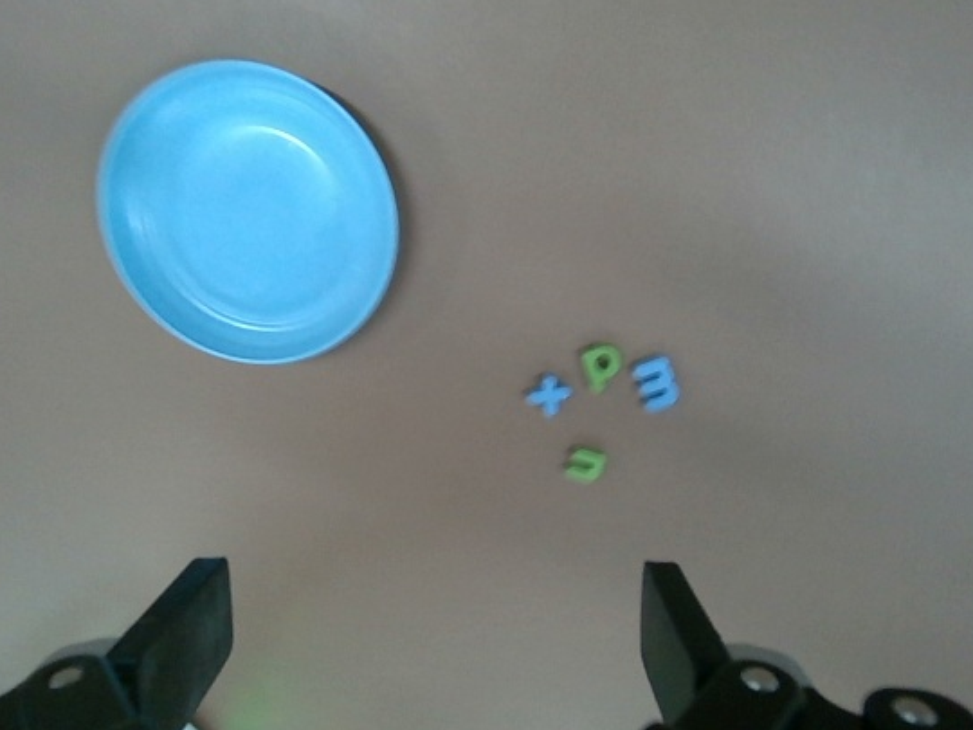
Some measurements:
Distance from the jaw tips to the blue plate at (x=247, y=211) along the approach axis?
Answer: 0.323m
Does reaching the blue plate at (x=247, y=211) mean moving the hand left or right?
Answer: Left
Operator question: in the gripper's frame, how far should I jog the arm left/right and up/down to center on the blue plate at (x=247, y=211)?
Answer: 0.149m to the left / 0.119m up
